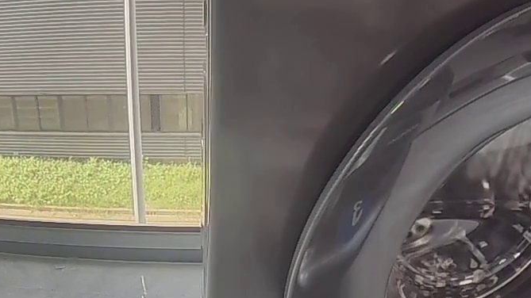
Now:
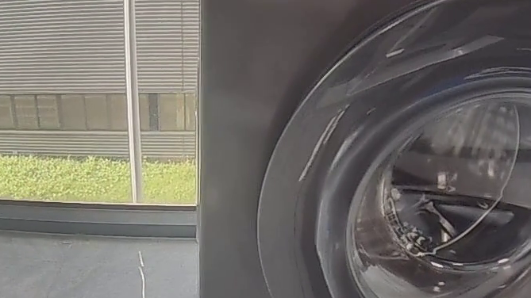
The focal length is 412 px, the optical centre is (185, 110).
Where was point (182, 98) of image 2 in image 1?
[185, 99]
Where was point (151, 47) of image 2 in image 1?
[152, 46]
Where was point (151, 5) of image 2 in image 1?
[152, 5]
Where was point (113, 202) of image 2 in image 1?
[111, 221]
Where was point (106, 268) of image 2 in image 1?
[103, 296]
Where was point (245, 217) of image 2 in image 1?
[264, 285]
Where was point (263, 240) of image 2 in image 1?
out of view
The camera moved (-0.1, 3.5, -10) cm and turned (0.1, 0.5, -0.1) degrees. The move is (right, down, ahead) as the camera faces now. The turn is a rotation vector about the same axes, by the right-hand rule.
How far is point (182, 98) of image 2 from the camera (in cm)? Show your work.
In image 1: (185, 99)
Lens distortion: small
Without the rotation = (185, 99) rotated by (-0.1, -0.5, 0.1) degrees = (181, 100)
Disparity in y = 100 - 98 = 2 px, too small to triangulate
Estimated depth ≈ 107.8 cm
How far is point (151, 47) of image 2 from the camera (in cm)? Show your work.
In image 1: (152, 46)
Lens distortion: small
Without the rotation = (152, 46) rotated by (-0.1, -0.5, 0.1) degrees = (148, 47)
Disparity in x = 148 - 151 = -3 px, too small to triangulate
Estimated depth ≈ 104.0 cm
